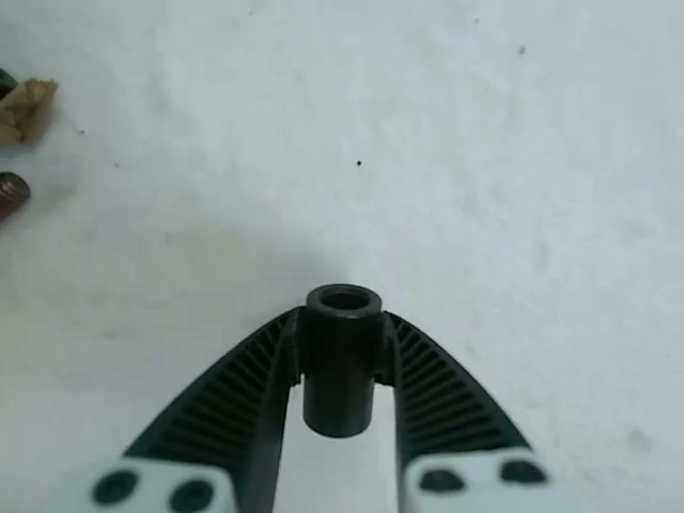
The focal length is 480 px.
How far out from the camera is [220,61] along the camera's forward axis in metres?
0.13

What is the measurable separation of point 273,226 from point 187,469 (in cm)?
7.5

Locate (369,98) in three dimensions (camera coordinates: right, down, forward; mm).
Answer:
(5, -42, 129)

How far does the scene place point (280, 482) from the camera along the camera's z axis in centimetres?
15.6

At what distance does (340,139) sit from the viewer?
0.430ft

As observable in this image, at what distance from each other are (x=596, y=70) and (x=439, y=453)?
0.11 m

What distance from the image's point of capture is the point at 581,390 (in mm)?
151

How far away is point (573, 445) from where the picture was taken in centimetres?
15.6

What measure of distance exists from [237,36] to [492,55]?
66 millimetres

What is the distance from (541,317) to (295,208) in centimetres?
8.0

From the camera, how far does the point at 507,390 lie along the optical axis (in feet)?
0.49

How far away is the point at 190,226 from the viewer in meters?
0.14

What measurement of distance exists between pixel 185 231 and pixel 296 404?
62 millimetres

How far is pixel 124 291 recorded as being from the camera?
0.14 meters

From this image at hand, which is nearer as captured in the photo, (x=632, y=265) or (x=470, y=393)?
(x=470, y=393)

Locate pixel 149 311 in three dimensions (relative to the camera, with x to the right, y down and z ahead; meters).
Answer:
(-0.059, 0.016, 0.141)

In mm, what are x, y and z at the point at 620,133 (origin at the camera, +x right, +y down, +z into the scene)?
(74, -34, 133)

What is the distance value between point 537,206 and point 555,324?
0.120 feet

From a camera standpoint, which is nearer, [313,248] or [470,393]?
[470,393]

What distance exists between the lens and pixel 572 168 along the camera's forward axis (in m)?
0.14
